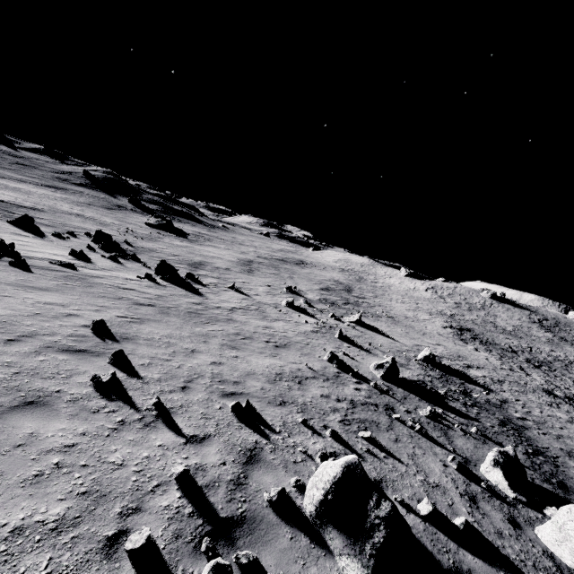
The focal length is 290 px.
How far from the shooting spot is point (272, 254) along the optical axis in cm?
7419

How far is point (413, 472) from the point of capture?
7805 mm

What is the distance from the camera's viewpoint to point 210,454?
548 centimetres

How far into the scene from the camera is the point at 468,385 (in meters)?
19.4

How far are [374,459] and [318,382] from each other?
4247mm

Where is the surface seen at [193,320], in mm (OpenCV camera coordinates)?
(-4503, 1616, 13789)

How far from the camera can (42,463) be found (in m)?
4.07

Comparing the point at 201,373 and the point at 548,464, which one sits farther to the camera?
the point at 548,464

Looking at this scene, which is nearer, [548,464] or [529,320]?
[548,464]

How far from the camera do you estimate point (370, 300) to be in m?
46.3

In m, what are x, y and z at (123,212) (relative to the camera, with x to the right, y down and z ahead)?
(-37.60, -17.21, 65.94)

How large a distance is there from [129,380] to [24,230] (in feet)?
80.8

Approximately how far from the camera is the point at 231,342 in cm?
1269

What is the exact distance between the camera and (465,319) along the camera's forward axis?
170 feet

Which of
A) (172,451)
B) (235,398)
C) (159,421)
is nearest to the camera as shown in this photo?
(172,451)

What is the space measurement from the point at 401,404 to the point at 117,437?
11.6 meters

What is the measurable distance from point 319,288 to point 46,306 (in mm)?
35751

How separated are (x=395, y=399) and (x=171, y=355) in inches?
391

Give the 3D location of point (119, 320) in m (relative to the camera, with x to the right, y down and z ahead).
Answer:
(-6.15, 1.24, 10.55)

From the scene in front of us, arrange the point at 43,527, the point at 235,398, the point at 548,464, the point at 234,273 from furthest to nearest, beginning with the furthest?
the point at 234,273
the point at 548,464
the point at 235,398
the point at 43,527

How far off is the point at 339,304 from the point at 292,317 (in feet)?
45.8

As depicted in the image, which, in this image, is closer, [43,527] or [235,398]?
[43,527]

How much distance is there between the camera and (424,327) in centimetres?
3741
